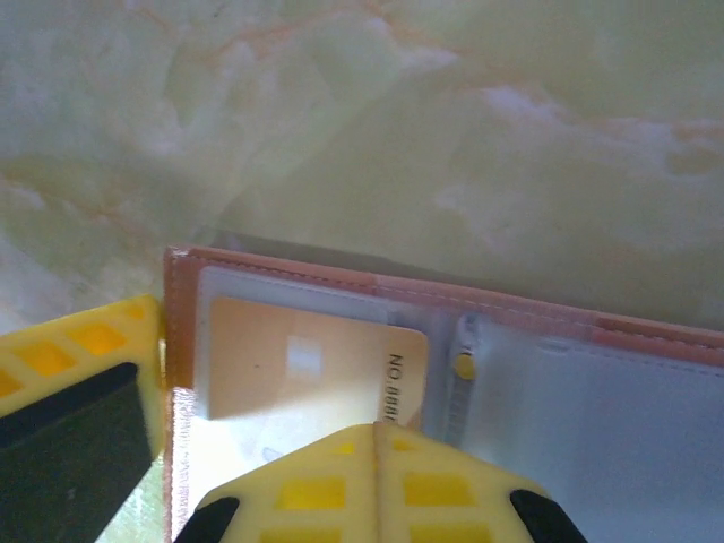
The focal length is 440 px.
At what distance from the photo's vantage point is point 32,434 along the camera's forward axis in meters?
0.071

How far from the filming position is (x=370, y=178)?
9.8cm

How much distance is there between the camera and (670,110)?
2.99 inches

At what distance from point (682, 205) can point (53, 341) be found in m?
0.125

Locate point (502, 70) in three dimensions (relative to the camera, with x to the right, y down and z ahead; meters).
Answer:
(0.027, -0.039, 0.085)

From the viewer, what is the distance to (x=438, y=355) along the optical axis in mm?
94

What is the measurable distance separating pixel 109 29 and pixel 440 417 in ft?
0.444

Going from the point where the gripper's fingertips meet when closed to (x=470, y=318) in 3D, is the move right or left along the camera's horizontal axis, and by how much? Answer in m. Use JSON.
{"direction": "right", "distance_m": 0.020}

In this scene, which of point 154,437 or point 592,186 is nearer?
point 592,186

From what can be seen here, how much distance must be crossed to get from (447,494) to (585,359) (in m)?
0.037

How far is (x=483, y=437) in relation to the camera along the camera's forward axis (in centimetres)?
9.3

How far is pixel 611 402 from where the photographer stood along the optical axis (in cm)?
8.3

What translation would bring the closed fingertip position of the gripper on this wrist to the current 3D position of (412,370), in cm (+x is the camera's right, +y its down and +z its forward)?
(0.9, -1.5, 0.4)

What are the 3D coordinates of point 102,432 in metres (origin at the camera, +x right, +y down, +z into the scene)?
(-0.053, 0.032, 0.088)

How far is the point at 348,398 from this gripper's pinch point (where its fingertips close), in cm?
1.3

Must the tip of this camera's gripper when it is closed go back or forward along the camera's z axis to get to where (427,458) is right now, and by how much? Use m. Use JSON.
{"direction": "back", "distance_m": 0.019}

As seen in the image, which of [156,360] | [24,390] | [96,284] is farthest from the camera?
[96,284]

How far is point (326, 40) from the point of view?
0.098 metres

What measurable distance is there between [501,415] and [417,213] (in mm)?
46

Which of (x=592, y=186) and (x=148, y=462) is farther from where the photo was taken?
(x=148, y=462)

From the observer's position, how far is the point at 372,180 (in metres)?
0.098

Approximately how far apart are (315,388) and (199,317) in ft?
0.121

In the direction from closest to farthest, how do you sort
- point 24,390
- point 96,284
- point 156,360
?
point 24,390, point 156,360, point 96,284

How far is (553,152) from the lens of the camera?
0.084 metres

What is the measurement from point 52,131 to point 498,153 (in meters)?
0.134

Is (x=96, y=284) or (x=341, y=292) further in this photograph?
(x=96, y=284)

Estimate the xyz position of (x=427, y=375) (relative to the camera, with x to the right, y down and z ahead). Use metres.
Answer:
(0.013, 0.022, 0.096)
